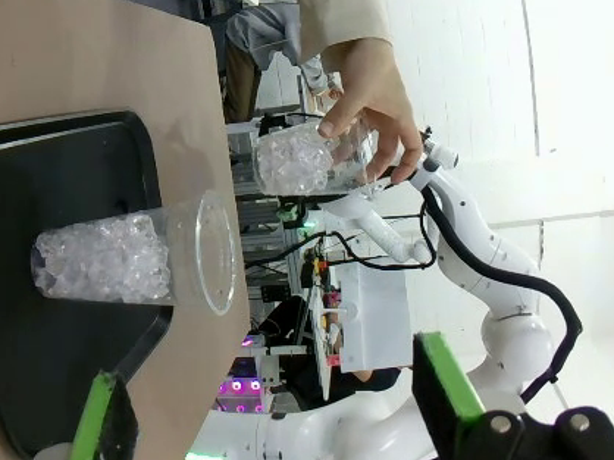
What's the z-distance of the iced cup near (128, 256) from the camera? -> Estimated at 0.356 metres.
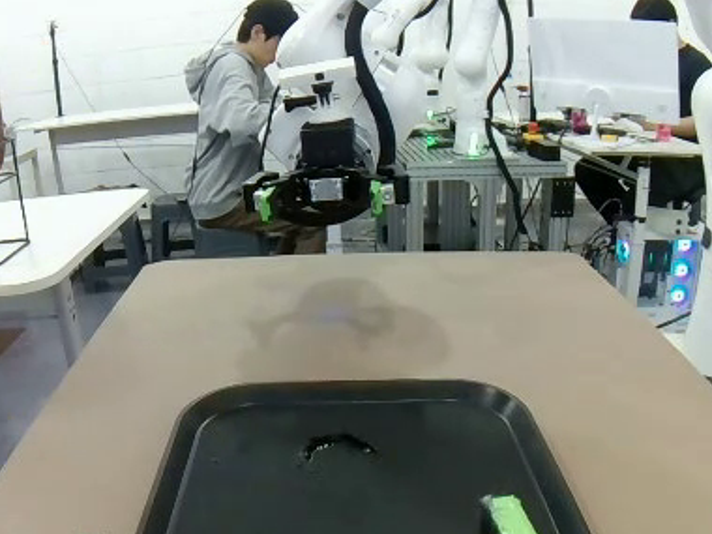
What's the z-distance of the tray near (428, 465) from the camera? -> Estimated at 0.448 metres.
